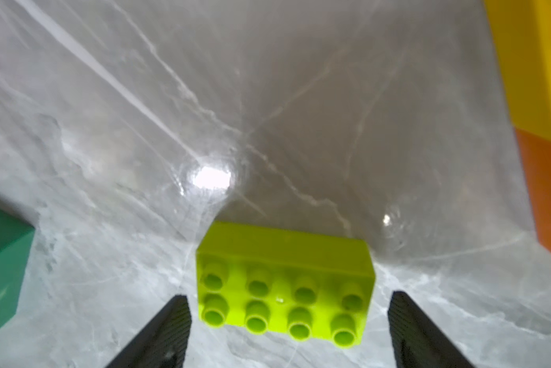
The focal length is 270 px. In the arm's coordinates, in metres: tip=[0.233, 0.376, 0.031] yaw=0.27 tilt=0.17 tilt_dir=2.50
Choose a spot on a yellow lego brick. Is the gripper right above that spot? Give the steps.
Yellow lego brick: at (280, 280)
Going straight down, the gripper lands at: (283, 308)
Offset right in the image: about -0.001 m
Offset up in the image: about 0.011 m
Image right, in the arm's axes = (cos(yaw), sin(yaw)) = (cos(0.27), sin(0.27)) = (0.964, 0.267)
Image up, in the arm's axes = (-sin(yaw), cos(yaw)) = (-0.267, 0.964)
Move = offset right * image right + offset up * image up = -0.001 * (0.964, 0.267) + 0.011 * (-0.267, 0.964) = (-0.004, 0.010) m
Goal = tip + move = (0.233, 0.376) + (-0.004, 0.010) = (0.229, 0.386) m
Distance to move = sqrt((-0.004)^2 + 0.010^2) = 0.011 m
Lined up (within 0.02 m)? 0.011 < 0.02, so yes
